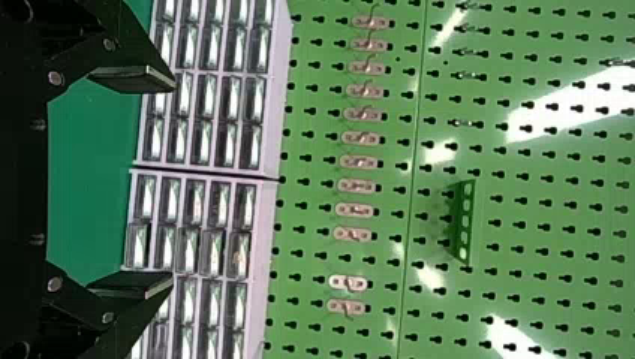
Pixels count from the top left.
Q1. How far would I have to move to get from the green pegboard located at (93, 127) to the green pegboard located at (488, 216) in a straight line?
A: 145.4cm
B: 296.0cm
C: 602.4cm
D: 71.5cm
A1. D

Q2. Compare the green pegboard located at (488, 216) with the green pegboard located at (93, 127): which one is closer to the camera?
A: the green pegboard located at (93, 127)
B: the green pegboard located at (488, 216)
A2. A

